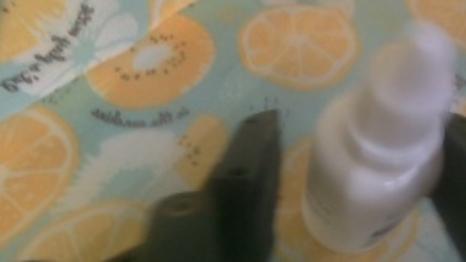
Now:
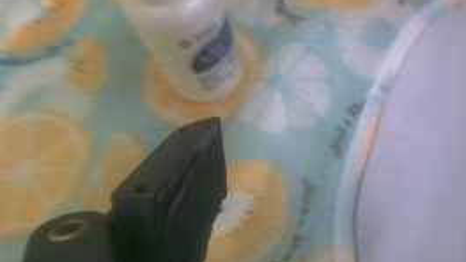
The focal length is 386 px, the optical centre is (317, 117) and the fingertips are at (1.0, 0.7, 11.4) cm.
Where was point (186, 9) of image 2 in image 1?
[391, 182]
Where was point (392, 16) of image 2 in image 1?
out of view
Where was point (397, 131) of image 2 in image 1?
out of view
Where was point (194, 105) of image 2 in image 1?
[324, 252]
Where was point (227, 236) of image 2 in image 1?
out of view
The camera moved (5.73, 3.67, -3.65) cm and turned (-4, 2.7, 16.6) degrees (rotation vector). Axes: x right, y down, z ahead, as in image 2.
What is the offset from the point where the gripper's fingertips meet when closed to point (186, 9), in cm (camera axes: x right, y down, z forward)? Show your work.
Match in image 1: (391, 182)
Lens distortion: small
Without the rotation = (391, 182) rotated by (4, -2.7, -16.6) degrees = (383, 134)
Shift in x = 383 - 186 = 197 px
Pixels from centre = 383 - 317 = 66 px
Depth = (focal length × move right - pixels from centre × move ahead) / shift = (386 × 5.73 - 66 × (-3.65)) / 197 = (2211.78 - (-240.9)) / 197 = 2452.68 / 197 = 12.5 cm
Right of the camera = (x - centre x) × depth / focal length = (186 - 317) × 12.5 / 386 = -4.2 cm
Down from the camera = (y - centre y) × depth / focal length = (9 - 117) × 12.5 / 386 = -3.5 cm
From the fingertips = (right, down, depth) - fingertips = (-4.2, -3.5, 12.5) - (1.0, 0.7, 11.4) = (-5.2, -4.2, 1.1) cm
Is that point where the fingertips would close? no
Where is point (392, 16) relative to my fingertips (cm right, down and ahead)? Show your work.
Match in image 1: out of view, so can't triangulate
Estimated depth ≈ 17.7 cm
Right of the camera = (x - centre x) × depth / focal length = (392 - 317) × 17.7 / 386 = 3.4 cm
Down from the camera = (y - centre y) × depth / focal length = (16 - 117) × 17.7 / 386 = -4.6 cm
From the fingertips = (right, down, depth) - fingertips = (3.4, -4.6, 17.7) - (1.0, 0.7, 11.4) = (2.4, -5.3, 6.3) cm
Is that point where the fingertips would close? no
